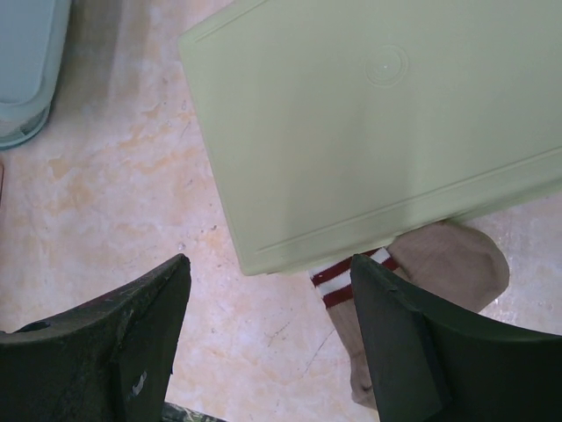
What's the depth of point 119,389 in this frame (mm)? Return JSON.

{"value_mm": 79}

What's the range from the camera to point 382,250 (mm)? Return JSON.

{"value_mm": 283}

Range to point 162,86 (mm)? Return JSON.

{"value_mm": 365}

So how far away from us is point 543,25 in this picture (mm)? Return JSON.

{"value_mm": 179}

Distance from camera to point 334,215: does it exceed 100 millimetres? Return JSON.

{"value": true}

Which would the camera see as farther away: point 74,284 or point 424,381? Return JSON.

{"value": "point 74,284"}

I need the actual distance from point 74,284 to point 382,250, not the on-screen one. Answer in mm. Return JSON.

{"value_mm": 355}

